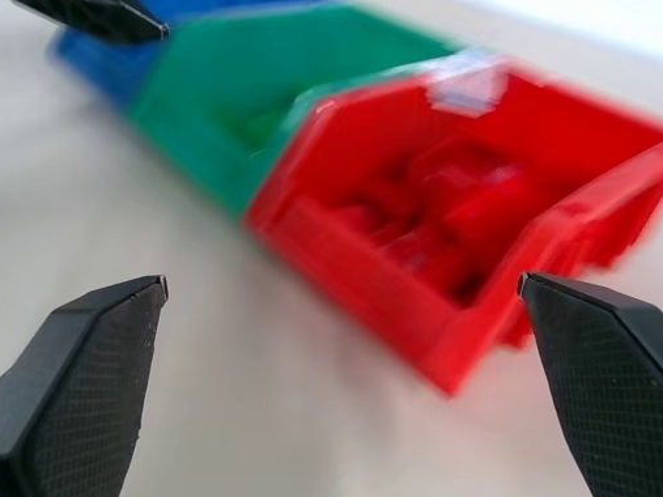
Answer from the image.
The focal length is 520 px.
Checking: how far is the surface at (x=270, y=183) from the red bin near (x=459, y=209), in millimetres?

Close to 83 millimetres.

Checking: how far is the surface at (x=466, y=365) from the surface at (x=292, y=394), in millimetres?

Close to 66 millimetres.

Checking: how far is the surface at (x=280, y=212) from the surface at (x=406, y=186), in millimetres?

Close to 72 millimetres.

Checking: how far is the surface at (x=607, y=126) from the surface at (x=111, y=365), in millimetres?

Close to 270 millimetres.

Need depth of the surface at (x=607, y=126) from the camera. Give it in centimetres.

Its depth is about 26.6 centimetres.

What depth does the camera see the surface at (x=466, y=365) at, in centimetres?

The depth is 17.5 centimetres.

